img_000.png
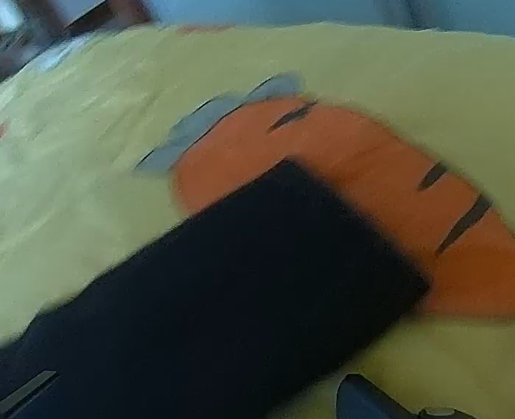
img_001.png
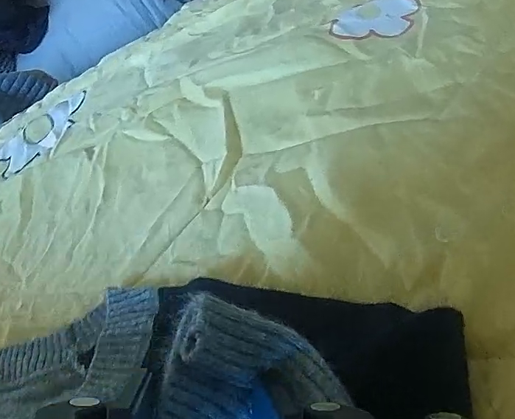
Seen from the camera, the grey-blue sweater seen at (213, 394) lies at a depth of 0.137 meters.
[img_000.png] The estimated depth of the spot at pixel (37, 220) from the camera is 0.311 meters.
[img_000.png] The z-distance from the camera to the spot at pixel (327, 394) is 0.152 meters.
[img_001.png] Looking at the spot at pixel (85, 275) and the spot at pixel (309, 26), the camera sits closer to the spot at pixel (85, 275).
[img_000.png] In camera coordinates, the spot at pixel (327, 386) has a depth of 0.154 meters.
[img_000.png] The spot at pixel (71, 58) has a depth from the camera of 0.597 meters.
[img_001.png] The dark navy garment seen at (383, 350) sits 0.144 meters from the camera.
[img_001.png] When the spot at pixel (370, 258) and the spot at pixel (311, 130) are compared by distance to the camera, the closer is the spot at pixel (370, 258).
